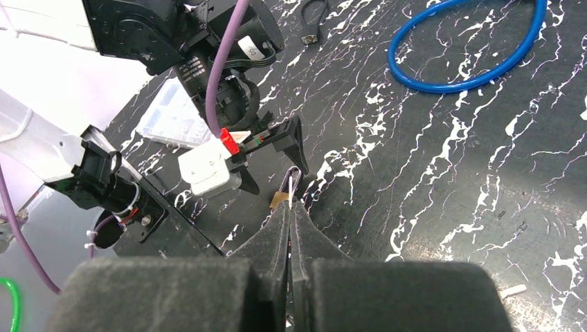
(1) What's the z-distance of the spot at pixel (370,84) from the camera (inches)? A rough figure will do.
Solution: Around 19 inches
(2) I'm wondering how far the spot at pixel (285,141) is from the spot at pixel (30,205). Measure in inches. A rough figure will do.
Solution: Around 29 inches
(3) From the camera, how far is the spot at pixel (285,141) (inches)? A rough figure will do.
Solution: Around 12 inches
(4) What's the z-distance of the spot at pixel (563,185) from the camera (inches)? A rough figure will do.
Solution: Around 12 inches
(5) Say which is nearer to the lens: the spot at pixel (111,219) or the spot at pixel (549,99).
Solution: The spot at pixel (549,99)
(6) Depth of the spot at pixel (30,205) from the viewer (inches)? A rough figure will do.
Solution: Around 28 inches
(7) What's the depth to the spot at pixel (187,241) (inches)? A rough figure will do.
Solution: Around 19 inches
